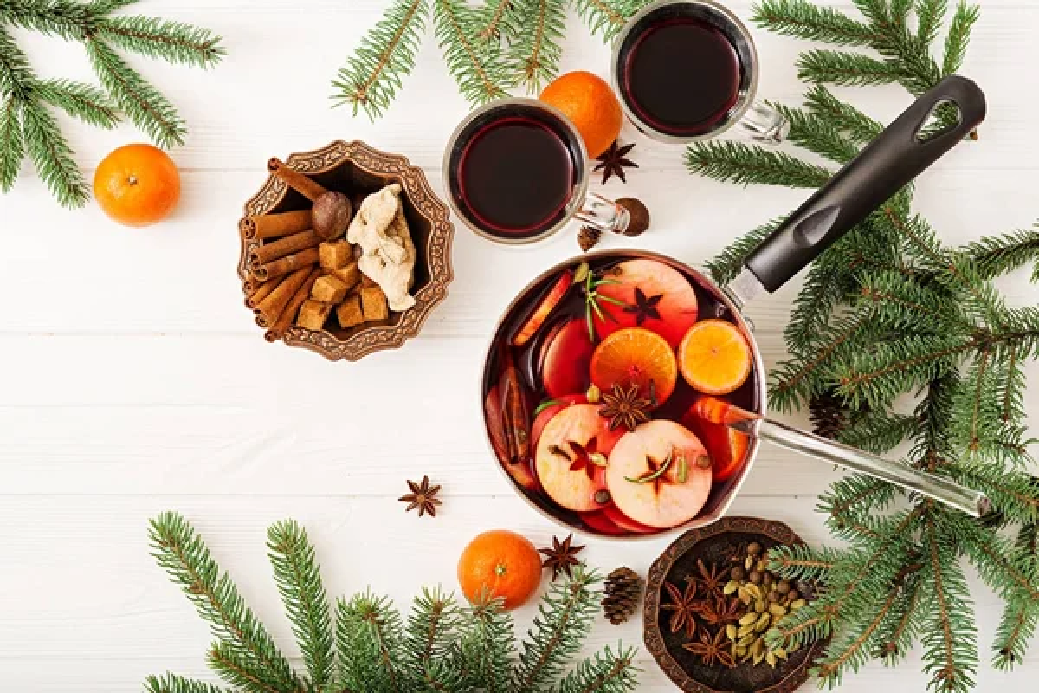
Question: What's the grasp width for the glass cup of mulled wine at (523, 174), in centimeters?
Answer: About 9.4 cm.

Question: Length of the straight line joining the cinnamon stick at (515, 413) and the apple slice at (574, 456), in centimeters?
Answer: 4.8 cm

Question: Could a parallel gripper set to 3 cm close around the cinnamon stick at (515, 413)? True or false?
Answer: true

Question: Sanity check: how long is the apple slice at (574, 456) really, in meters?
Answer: It's about 0.067 m long.

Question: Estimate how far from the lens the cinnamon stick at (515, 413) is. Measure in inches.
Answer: Estimated at 38.6 in.

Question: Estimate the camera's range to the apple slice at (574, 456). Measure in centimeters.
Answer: Looks like 96.9 cm.

